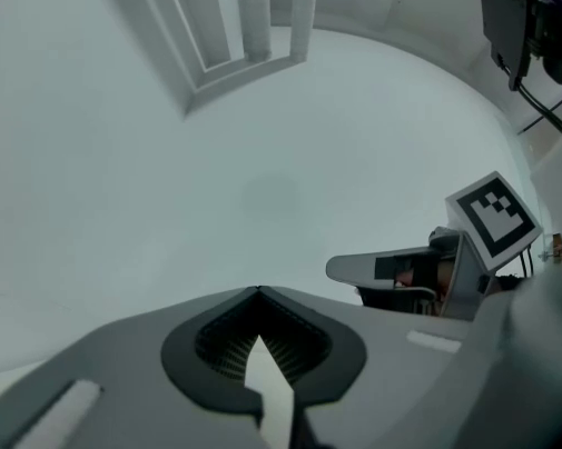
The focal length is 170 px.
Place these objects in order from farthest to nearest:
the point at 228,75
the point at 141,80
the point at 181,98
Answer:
the point at 228,75
the point at 181,98
the point at 141,80

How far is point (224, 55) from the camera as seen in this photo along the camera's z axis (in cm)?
59.8

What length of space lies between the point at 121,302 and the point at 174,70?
2.802 feet

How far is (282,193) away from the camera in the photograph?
0.52 meters

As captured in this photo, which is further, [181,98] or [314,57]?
[314,57]

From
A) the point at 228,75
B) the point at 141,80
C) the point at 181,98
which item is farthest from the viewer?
the point at 228,75

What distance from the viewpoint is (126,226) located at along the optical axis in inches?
14.25

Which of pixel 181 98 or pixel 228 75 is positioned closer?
pixel 181 98

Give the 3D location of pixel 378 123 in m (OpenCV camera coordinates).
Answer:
(0.401, -0.389, 0.560)

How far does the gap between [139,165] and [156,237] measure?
24.5 cm

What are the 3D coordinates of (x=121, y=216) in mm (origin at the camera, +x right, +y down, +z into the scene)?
(-433, -13, 344)

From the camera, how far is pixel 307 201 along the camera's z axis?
515mm

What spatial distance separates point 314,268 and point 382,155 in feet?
1.52

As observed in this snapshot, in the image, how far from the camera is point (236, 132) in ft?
1.82

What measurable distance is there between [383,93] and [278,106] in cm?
50.6

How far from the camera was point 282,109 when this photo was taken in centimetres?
57.7

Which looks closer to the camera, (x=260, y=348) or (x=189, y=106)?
(x=260, y=348)

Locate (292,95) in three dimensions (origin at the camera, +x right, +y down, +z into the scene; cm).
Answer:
(6.0, -54.4, 59.3)

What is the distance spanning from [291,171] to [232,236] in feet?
0.91

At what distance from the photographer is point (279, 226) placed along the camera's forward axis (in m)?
0.50

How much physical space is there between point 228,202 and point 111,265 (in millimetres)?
389

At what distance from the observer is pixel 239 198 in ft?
1.67

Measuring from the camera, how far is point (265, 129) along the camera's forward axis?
0.56 metres
